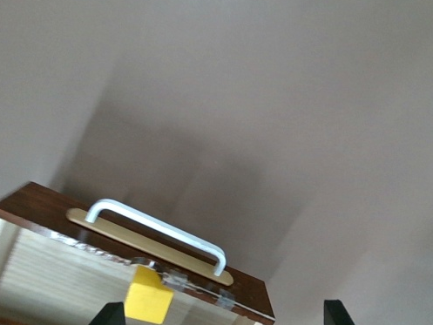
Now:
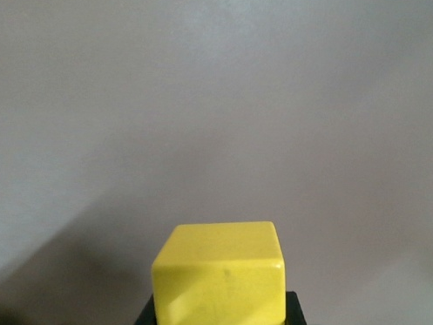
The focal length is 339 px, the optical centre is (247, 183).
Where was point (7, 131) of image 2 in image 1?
[21, 20]
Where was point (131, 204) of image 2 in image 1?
[146, 57]
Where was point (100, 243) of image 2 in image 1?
[134, 104]
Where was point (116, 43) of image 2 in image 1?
out of view
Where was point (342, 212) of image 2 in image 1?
[347, 3]
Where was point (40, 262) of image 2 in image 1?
[93, 136]
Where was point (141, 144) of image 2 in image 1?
out of view
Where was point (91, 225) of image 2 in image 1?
[120, 88]
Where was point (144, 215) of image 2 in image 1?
[160, 65]
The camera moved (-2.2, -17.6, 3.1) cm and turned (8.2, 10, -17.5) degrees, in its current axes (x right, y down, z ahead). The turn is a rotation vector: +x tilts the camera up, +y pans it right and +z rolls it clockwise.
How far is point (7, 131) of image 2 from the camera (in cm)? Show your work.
Match in image 1: (21, 20)
Lens distortion: small
Without the rotation = (21, 20) rotated by (-8.2, -10, 17.5) degrees = (6, -11)
Parallax in y = -11 - 131 = -142 px
Pixels from centre = -11 - 183 = -194 px
Depth = (focal length · move down - pixels from centre · move ahead) / parallax = (339 · (-17.6) - (-194) · 3.1) / (-142) = (-5966.4 - (-601.4)) / (-142) = -5365 / (-142) = 37.8 cm
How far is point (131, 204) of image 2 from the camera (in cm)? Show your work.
Match in image 1: (146, 57)
Lens distortion: small
Without the rotation = (146, 57) rotated by (-8.2, -10, 17.5) degrees = (122, 70)
Parallax in y = 70 - 204 = -134 px
Pixels from centre = 70 - 183 = -113 px
Depth = (focal length · move down - pixels from centre · move ahead) / parallax = (339 · (-17.6) - (-113) · 3.1) / (-134) = (-5966.4 - (-350.3)) / (-134) = -5616.1 / (-134) = 41.9 cm
